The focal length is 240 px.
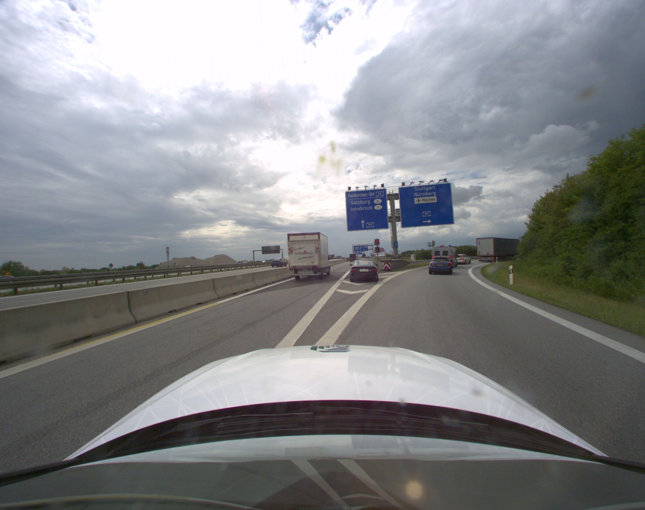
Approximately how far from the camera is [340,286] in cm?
1232

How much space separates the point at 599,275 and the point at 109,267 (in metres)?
63.5

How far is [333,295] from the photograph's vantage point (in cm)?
950

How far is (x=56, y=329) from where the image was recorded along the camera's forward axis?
4583 millimetres

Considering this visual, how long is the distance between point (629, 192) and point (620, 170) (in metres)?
3.44

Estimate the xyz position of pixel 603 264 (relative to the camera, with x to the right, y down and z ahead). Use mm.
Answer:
(12594, 485, 10997)

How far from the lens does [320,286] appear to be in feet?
41.4

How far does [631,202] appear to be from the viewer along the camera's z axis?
9.52 m

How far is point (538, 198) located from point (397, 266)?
21.1 m

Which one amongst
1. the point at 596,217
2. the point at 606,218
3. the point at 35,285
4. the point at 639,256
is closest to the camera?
the point at 639,256

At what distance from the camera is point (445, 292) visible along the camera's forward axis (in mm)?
9529

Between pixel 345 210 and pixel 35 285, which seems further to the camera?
pixel 345 210

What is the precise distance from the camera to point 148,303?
6.56 metres

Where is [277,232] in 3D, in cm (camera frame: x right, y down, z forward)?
(-311, -129, 1510)

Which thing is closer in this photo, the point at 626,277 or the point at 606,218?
the point at 626,277

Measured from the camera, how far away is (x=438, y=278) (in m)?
16.1

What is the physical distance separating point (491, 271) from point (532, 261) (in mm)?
3479

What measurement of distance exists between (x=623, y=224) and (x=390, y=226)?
84.7ft

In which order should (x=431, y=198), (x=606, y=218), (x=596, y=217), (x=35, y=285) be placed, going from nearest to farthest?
(x=596, y=217) < (x=606, y=218) < (x=35, y=285) < (x=431, y=198)

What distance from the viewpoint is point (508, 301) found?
25.1 feet

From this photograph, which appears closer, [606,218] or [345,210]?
[606,218]

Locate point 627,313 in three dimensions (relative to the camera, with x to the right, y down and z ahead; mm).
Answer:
(6488, 1288, 5215)

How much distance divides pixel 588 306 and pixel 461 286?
17.4ft
